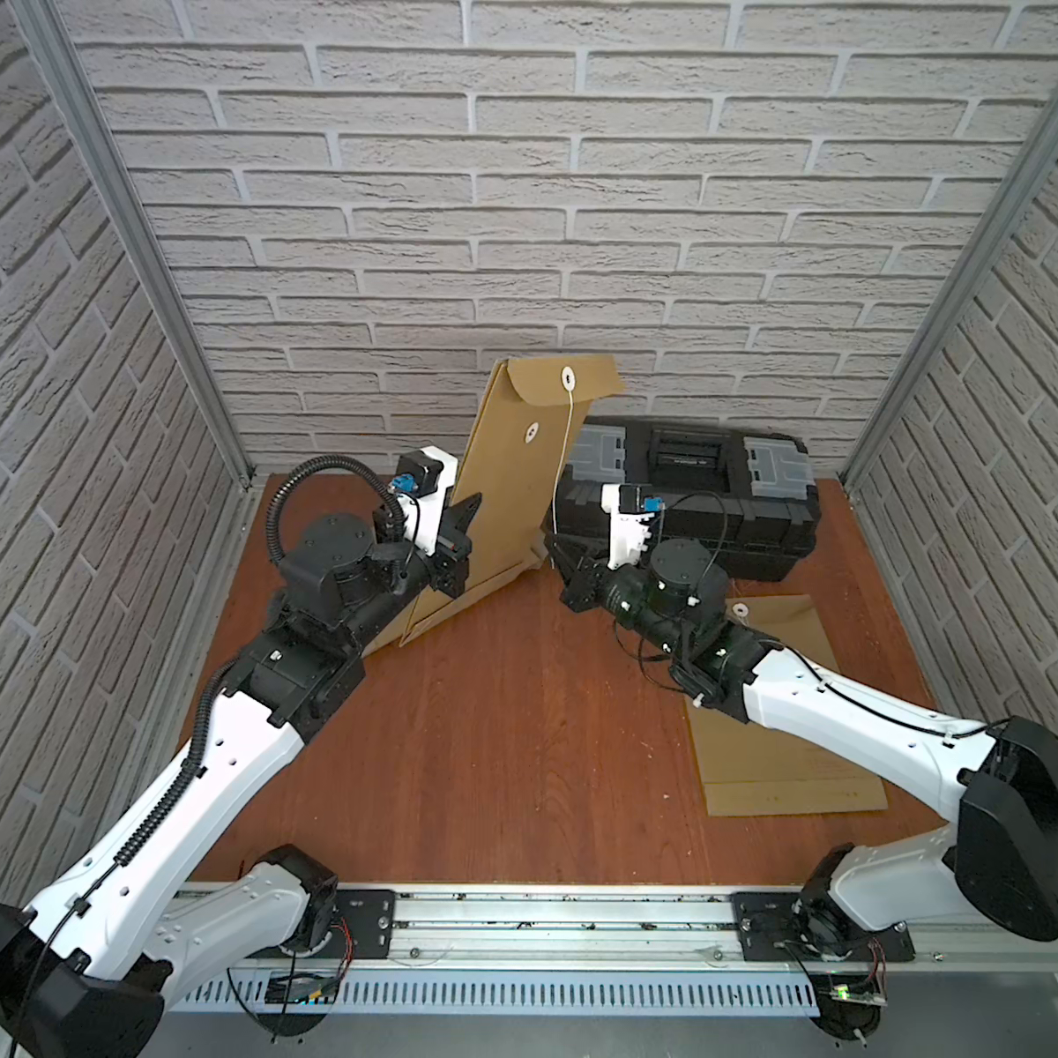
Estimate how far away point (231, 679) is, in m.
0.489
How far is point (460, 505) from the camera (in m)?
0.628
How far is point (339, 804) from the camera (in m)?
0.849
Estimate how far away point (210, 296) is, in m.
0.994
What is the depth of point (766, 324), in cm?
103.4
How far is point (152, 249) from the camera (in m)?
0.910
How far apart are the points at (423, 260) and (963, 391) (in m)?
0.839
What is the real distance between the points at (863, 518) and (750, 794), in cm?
64.9
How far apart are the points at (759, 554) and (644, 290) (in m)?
0.444
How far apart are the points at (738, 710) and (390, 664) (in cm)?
55.7
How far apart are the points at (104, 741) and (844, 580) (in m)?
1.154
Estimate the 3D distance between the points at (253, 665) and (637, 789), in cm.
57.2
